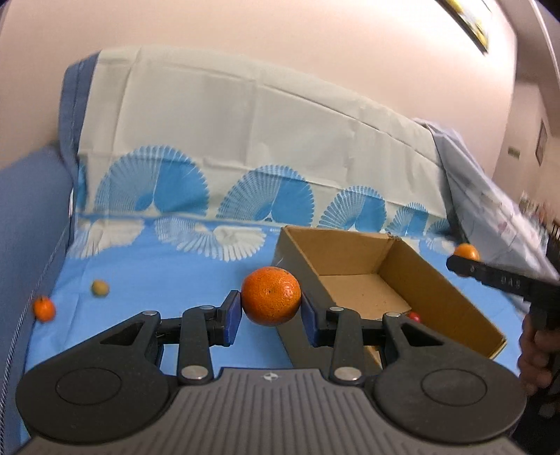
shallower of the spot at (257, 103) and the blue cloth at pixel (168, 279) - the blue cloth at pixel (168, 279)
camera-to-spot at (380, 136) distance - 763 mm
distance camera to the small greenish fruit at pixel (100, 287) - 339 mm
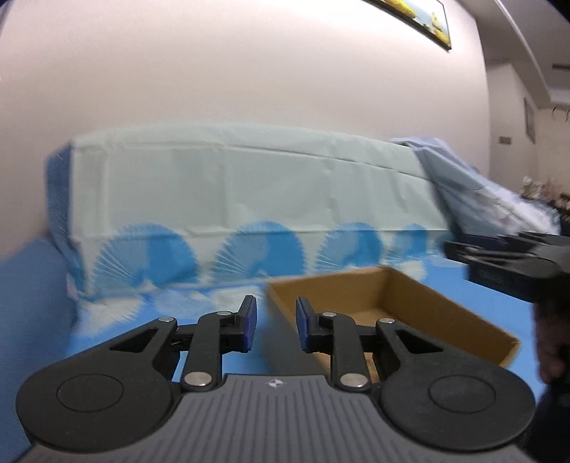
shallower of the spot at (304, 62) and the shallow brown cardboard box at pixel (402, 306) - the shallow brown cardboard box at pixel (402, 306)
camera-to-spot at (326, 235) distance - 782 mm
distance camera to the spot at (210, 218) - 641 mm
